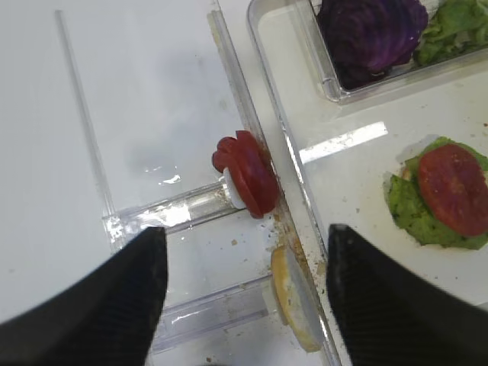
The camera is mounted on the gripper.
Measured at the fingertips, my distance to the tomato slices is 21 cm.
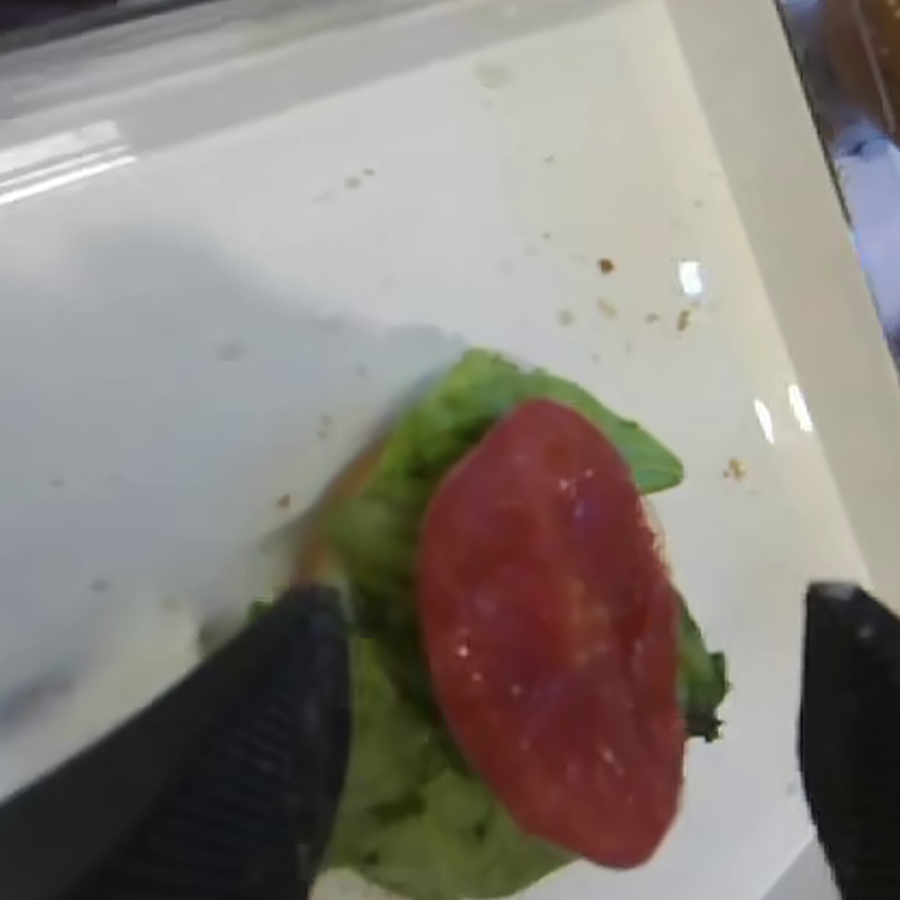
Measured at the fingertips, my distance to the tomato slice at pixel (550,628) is 5 cm.
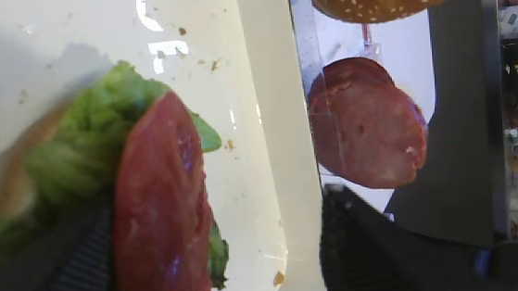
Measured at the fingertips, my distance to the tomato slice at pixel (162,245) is 2 cm.
